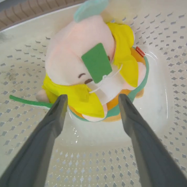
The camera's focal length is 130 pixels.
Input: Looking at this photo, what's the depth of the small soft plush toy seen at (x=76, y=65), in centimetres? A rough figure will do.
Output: 11cm
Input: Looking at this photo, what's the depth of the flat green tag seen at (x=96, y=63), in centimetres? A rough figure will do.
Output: 11cm
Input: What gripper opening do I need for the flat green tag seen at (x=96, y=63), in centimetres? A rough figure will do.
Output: 2cm
